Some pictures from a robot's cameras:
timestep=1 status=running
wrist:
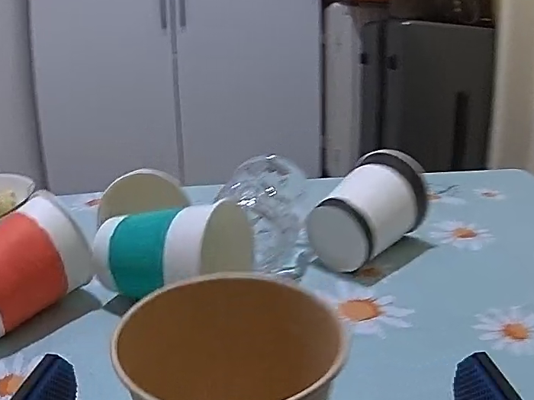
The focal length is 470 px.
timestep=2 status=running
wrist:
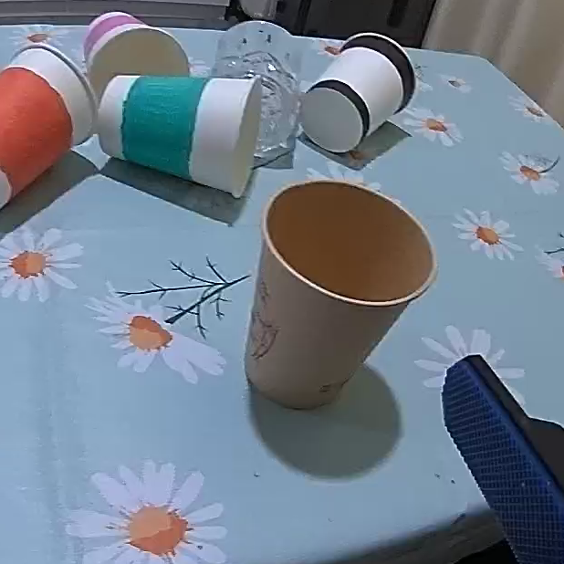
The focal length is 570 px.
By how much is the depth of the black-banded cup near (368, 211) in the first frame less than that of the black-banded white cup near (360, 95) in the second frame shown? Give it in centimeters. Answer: 6.3 cm.
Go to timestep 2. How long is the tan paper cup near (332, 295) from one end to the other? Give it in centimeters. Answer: 10.0 cm.
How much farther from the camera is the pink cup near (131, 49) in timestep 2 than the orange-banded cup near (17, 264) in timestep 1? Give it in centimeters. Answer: 11.1 cm.
